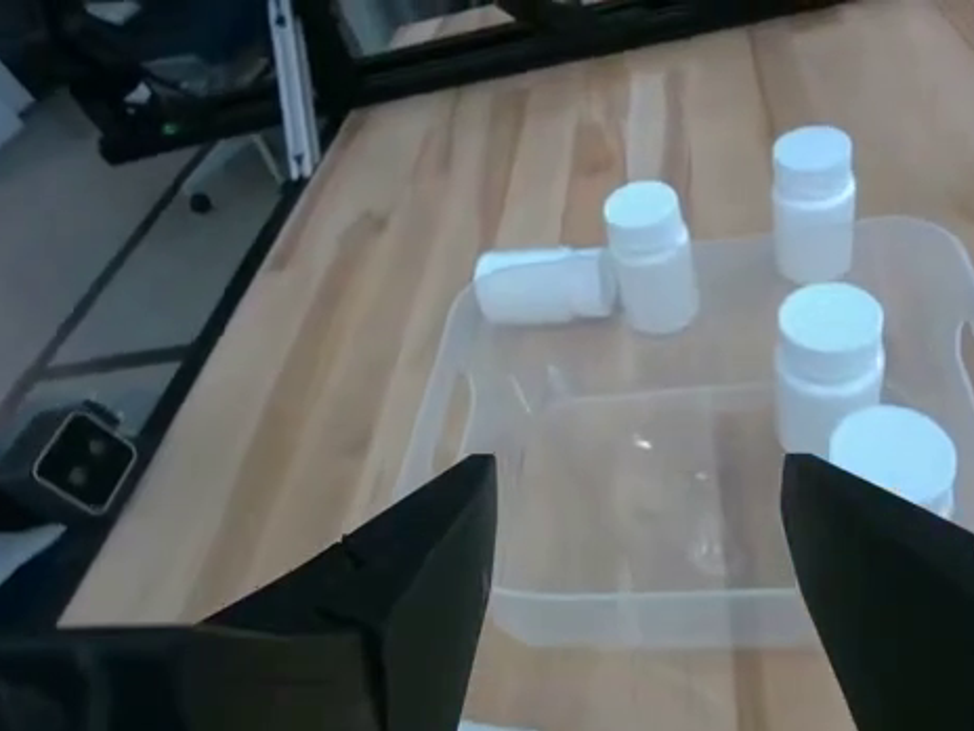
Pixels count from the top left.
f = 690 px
Input: Exceeds 0.07 meters in width: the cap located at (811, 150)? Answer yes or no.
Output: no
